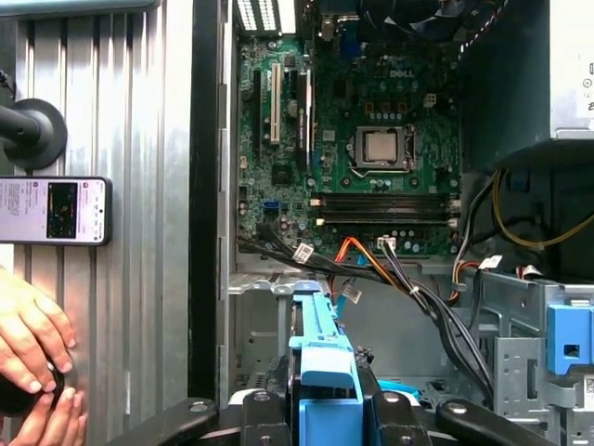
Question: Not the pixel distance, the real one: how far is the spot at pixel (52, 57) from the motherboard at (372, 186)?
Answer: 40.8 centimeters.

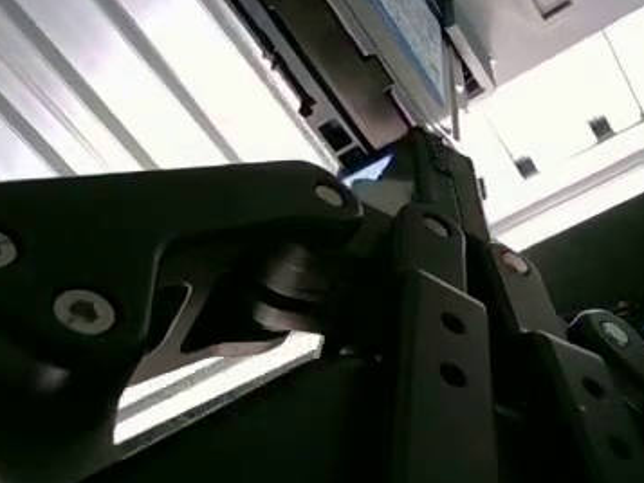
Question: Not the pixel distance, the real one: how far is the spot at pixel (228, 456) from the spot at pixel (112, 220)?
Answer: 3.4 centimeters.

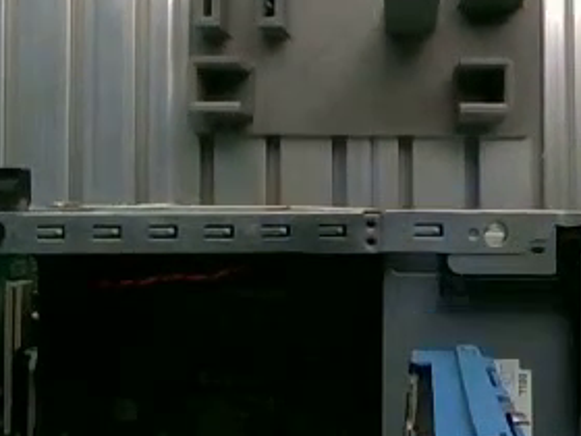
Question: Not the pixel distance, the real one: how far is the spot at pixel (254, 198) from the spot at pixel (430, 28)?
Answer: 14.5 centimeters.

